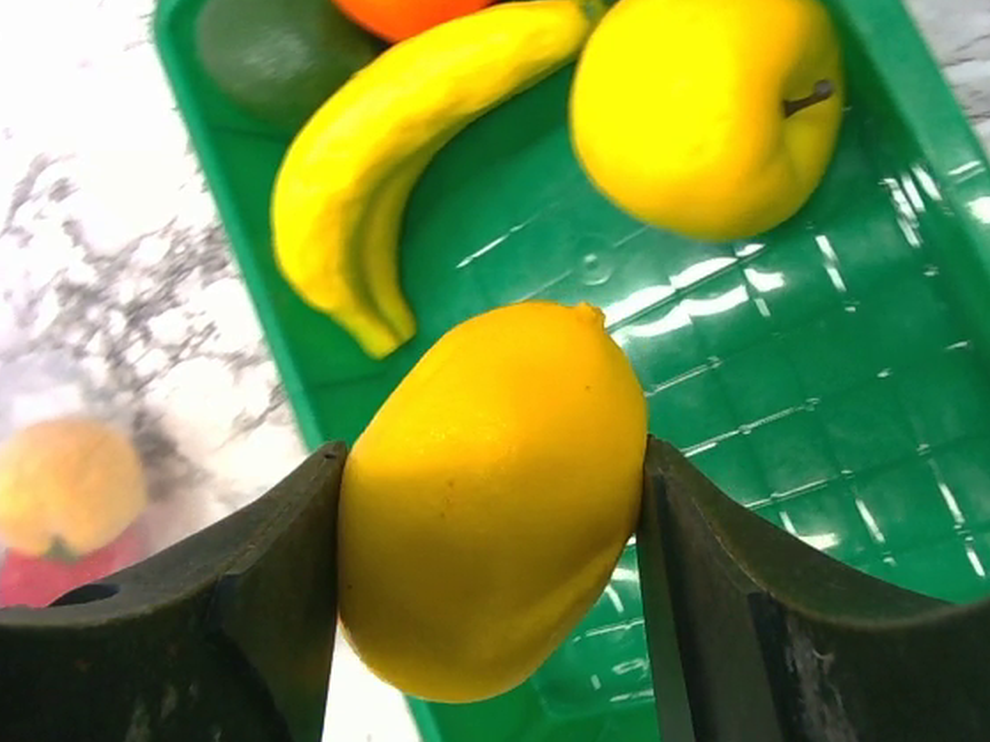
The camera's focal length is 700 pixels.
**A laser rangefinder at the camera fires one pulse that strikes both the yellow lemon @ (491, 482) and the banana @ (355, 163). Does the reflection off the yellow lemon come back later? Return JSON.**
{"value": "no"}

**In a depth visualization where nearer surfaces are drawn brighter, which would appear brighter, the banana or the yellow lemon? Return JSON.**
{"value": "the yellow lemon"}

**Discarding the one that sits higher in the picture, which of the banana or the yellow lemon is kept? Return JSON.**
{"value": "the yellow lemon"}

